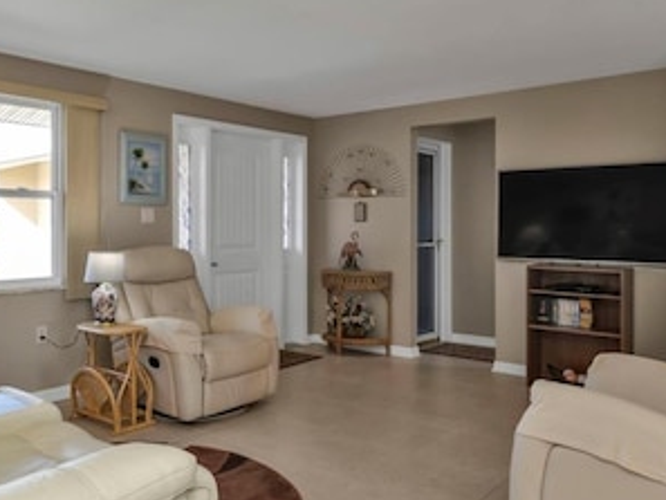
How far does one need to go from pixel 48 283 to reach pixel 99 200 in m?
0.68

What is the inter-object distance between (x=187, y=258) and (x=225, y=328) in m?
0.63

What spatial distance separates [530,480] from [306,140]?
457 centimetres

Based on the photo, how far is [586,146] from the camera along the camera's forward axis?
16.5 feet

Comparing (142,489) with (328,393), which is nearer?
(142,489)

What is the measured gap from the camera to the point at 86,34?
3486mm

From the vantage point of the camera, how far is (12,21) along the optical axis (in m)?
3.21

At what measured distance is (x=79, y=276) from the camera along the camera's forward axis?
4258mm

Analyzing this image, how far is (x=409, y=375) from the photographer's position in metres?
5.24

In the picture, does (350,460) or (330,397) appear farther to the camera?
(330,397)

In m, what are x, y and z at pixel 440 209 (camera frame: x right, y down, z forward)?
(1.05, -0.42, 6.71)

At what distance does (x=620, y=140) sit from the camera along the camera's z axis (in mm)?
4886

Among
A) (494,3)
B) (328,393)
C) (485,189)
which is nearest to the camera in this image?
(494,3)

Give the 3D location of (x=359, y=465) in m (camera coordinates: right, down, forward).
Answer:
(0.11, 1.07, 3.28)

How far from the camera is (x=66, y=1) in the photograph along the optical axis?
2940 millimetres

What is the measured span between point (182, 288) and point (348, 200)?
2295mm

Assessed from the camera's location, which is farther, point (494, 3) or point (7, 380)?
point (7, 380)

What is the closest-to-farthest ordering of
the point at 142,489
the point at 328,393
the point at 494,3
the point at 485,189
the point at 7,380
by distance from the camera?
the point at 142,489 → the point at 494,3 → the point at 7,380 → the point at 328,393 → the point at 485,189

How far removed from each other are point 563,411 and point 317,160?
14.9ft

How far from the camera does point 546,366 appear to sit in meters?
5.16

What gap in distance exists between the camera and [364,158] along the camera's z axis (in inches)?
244

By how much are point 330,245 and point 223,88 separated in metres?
2.08

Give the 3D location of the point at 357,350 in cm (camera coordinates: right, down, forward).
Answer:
(20, 95, 618)
